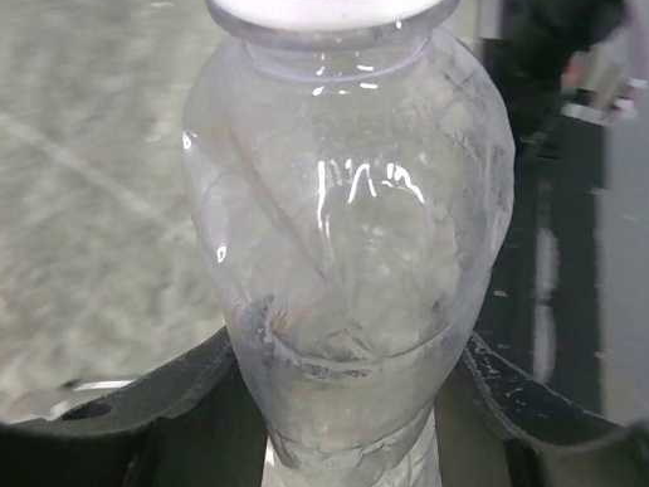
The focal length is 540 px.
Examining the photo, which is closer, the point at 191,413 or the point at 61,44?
the point at 191,413

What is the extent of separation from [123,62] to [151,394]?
1.387 ft

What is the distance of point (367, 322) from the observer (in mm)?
79

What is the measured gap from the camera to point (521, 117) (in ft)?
1.505

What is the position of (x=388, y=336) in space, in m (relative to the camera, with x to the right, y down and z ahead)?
(0.010, 0.014, 0.081)

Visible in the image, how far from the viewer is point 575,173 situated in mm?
450

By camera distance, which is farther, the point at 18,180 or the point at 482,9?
the point at 482,9

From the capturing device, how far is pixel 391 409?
0.091m

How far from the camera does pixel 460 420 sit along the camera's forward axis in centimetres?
9.0

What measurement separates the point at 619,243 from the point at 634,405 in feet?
0.433

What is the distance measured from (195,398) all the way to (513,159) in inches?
16.46

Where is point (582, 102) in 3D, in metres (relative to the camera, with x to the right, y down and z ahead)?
(0.237, -0.129, 0.477)

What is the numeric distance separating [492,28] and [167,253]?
35.2cm

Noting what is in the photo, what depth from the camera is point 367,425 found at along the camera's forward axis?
93 millimetres

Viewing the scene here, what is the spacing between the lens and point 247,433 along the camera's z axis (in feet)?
0.367

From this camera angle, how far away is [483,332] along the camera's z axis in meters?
0.397

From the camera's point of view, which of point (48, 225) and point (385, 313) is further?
point (48, 225)
